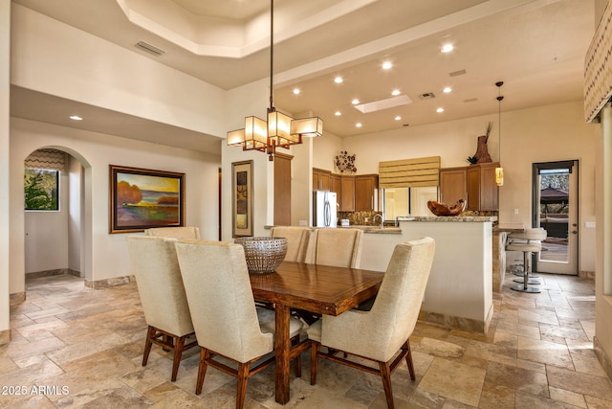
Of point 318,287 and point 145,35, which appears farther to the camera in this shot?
point 145,35

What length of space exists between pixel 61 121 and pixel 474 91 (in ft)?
20.7

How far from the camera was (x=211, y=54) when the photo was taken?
13.5ft

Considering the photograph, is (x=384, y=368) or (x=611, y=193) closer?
(x=384, y=368)

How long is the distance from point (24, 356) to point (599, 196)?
496cm

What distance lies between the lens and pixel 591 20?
3289 mm

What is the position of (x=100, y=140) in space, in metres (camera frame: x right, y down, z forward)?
(-3.28, -1.02, 5.00)

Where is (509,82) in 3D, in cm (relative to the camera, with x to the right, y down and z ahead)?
(316, -189, 487)

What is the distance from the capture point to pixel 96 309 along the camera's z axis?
152 inches

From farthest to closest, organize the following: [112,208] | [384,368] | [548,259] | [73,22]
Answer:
[548,259]
[112,208]
[73,22]
[384,368]

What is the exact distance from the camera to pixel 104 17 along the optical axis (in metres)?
3.36

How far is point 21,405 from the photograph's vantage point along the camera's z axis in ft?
6.35

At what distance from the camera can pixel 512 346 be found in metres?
2.78

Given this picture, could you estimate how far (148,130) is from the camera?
4.81m

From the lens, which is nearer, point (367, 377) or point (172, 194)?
point (367, 377)

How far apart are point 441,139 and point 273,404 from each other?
258 inches

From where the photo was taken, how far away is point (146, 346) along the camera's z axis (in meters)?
2.46

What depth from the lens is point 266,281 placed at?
2.24 meters

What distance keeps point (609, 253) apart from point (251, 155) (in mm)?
4213

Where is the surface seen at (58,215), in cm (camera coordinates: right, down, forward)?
(-476, 20, 602)

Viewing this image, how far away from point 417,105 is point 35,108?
5.84 metres

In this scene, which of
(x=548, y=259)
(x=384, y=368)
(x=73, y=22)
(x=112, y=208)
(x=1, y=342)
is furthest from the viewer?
(x=548, y=259)

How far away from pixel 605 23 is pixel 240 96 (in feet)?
14.2
